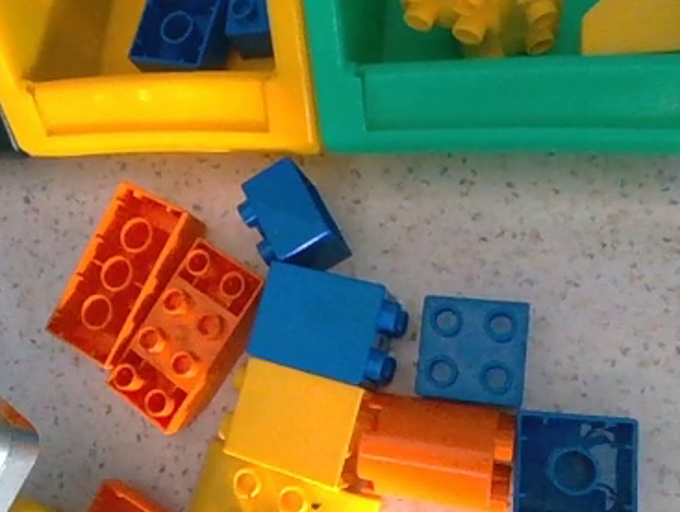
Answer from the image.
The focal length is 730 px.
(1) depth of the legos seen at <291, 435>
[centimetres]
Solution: 22.0 centimetres
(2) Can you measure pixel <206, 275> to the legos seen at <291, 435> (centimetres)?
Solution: 6.5 centimetres
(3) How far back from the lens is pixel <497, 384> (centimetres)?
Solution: 22.2 centimetres
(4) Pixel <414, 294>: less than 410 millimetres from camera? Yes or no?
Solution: yes
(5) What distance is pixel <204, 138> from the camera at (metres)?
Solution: 0.249 metres
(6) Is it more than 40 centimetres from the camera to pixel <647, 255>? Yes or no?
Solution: no
